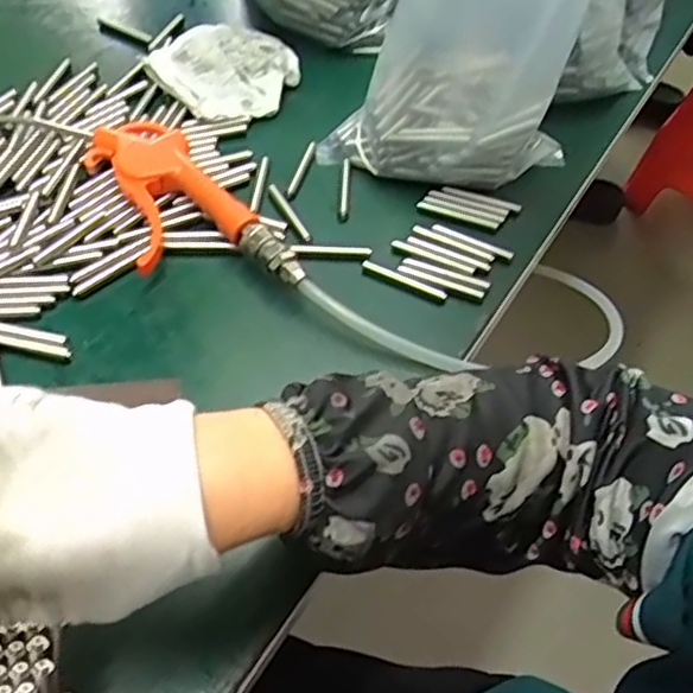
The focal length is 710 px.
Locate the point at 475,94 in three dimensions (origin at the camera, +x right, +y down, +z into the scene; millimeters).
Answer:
(89, -175, 495)

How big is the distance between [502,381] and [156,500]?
0.506 feet

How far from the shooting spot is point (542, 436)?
11.67 inches

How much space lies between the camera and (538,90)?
0.483 m

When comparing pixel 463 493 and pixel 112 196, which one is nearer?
pixel 463 493

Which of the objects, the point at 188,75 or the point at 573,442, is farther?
the point at 188,75

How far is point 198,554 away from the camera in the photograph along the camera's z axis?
9.61 inches

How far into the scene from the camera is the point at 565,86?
1.925ft

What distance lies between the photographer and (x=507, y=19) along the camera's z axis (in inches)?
16.52

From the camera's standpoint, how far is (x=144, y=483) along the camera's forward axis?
0.239m

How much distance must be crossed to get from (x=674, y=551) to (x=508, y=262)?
257mm

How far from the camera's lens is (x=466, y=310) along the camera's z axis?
462 mm

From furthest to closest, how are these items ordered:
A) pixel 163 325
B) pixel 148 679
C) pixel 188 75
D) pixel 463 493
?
pixel 188 75 > pixel 163 325 > pixel 148 679 > pixel 463 493

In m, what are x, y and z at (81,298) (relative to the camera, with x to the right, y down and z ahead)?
(-0.163, -0.030, 0.440)

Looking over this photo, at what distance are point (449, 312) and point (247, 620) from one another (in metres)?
0.228

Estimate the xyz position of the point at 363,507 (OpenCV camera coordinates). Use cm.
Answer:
(0.6, 5.9, 26.2)

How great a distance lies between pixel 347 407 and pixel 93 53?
0.459 meters

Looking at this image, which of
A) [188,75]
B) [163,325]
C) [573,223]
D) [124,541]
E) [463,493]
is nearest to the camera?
[124,541]

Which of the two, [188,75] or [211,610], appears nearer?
[211,610]

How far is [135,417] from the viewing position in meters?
0.268

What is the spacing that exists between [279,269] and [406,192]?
0.139 m

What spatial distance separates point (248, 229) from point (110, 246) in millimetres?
91

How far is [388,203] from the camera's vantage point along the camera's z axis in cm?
51.4
